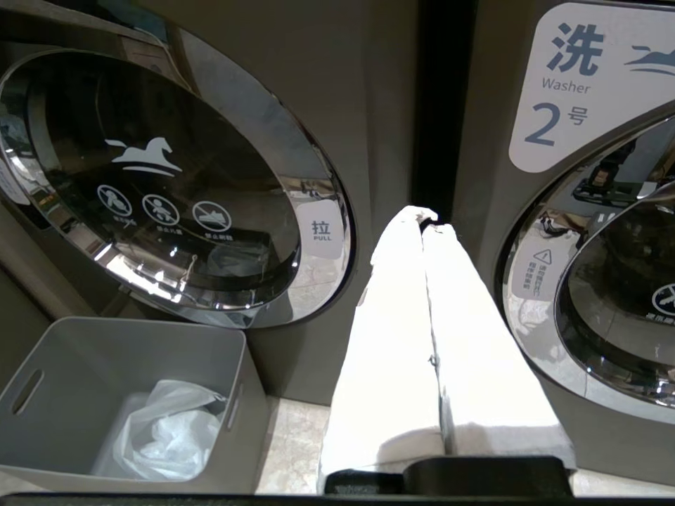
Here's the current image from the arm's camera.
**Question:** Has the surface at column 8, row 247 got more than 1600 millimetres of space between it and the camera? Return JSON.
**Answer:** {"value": false}

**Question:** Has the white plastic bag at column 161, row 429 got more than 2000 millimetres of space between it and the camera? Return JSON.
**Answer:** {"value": false}

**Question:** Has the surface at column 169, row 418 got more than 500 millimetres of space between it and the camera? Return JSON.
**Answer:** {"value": true}

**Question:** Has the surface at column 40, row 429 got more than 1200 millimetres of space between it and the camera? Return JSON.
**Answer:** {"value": false}

